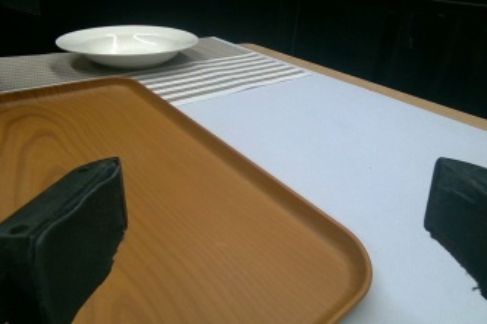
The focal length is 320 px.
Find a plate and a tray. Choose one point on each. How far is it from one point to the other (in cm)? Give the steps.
Plate: pixel (126, 43), depth ≈ 55.9 cm
Tray: pixel (82, 132), depth ≈ 30.1 cm
Offset in the image plane ≈ 17.9 cm
Depth offset = 55.9 − 30.1 = 25.8 cm
Distance = √(offset in the image plane² + depth offset²) = √(17.9² + 25.8²) = 31.4 cm
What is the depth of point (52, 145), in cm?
27.8
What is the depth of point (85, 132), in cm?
30.1
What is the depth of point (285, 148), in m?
0.307
